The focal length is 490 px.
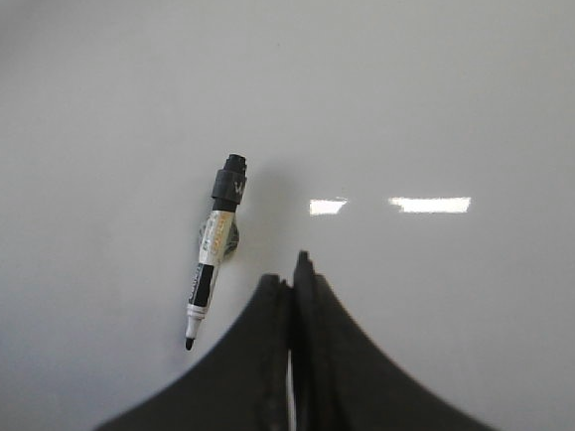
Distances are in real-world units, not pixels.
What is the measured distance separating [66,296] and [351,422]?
0.346 metres

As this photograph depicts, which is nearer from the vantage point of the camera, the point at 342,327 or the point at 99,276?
the point at 342,327

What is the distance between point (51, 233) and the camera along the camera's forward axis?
36.5 cm

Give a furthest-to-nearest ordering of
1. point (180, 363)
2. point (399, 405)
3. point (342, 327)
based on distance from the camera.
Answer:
1. point (180, 363)
2. point (342, 327)
3. point (399, 405)

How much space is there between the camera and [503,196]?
1.225ft

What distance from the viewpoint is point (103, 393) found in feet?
1.174

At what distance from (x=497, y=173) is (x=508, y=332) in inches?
4.71

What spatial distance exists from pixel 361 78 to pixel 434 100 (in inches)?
2.34

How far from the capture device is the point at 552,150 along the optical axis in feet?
1.235

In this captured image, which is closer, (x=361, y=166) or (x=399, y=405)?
(x=399, y=405)

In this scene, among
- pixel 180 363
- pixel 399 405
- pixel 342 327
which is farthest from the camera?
pixel 180 363

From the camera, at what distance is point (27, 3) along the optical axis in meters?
0.377

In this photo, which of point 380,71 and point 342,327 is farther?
point 380,71

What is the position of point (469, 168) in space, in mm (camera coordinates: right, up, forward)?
(141, 37, 375)

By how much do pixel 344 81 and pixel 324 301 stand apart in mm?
301

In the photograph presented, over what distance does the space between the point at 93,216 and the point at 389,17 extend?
0.276 meters

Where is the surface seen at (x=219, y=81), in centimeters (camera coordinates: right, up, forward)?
(-5.2, 10.4, 37.6)

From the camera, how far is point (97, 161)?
369 mm

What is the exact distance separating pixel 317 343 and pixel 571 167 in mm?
363

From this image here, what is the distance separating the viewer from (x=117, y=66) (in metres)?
0.375

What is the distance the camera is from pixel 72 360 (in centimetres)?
35.9

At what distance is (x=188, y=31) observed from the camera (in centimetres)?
37.9

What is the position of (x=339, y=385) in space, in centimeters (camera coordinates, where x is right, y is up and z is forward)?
(0.8, -2.5, 7.3)
